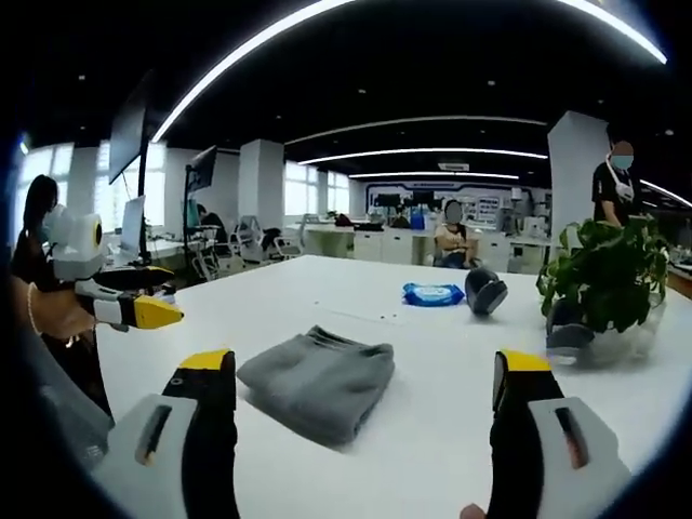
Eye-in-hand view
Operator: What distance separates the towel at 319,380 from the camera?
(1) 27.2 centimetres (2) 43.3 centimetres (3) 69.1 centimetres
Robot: 1
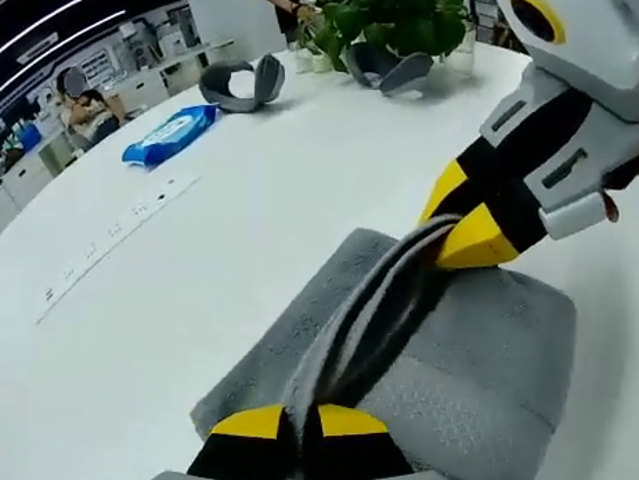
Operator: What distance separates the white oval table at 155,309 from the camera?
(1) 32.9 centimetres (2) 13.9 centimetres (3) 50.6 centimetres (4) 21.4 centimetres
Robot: 4
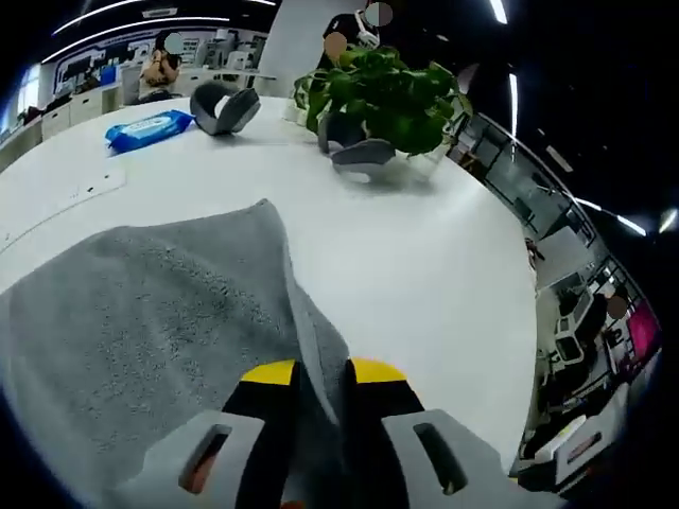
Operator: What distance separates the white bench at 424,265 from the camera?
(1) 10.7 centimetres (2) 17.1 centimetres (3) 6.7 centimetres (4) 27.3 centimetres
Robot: 4
